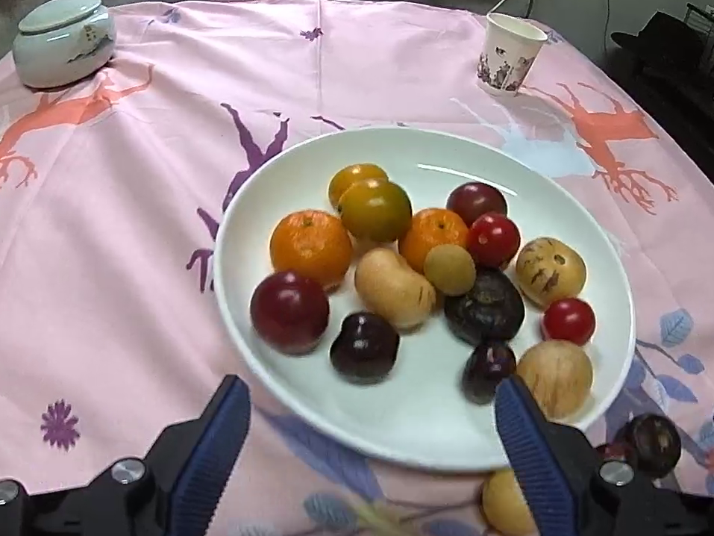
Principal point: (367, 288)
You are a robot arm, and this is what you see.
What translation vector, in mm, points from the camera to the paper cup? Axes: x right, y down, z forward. (153, -235, 435)
